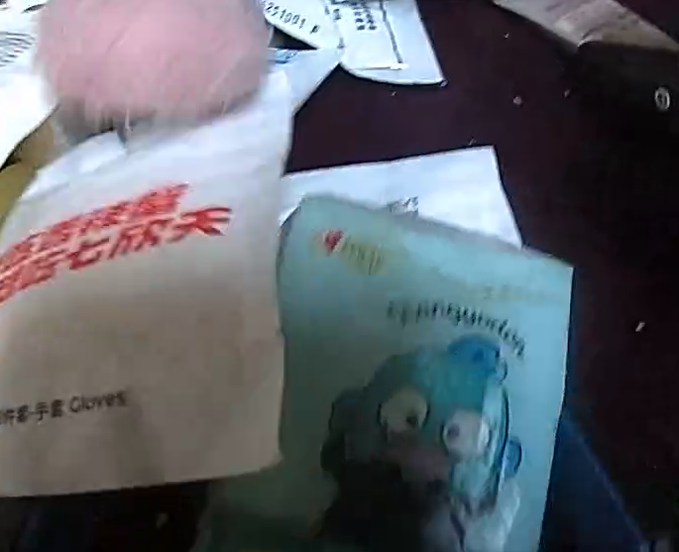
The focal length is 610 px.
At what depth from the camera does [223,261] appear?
0.09 m

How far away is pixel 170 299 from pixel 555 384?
61 mm

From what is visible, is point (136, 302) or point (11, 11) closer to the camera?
point (136, 302)

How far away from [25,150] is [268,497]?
87mm

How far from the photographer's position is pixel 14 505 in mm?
72

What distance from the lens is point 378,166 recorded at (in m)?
0.14

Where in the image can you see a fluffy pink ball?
(152, 43)

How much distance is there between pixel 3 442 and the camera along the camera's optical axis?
0.08 m

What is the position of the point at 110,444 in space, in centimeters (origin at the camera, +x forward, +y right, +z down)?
(7.5, -3.0, 2.3)

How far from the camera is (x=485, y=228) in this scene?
5.36 inches

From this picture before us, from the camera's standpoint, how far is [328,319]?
0.09 meters

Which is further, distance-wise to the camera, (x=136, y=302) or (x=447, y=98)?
(x=447, y=98)

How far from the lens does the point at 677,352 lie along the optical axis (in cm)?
12.4

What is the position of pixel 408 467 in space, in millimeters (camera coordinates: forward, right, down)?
(86, 10, 28)

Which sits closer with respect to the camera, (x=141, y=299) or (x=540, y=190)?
(x=141, y=299)

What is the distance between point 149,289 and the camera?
84mm

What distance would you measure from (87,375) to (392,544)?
49mm

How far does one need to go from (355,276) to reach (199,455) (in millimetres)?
38
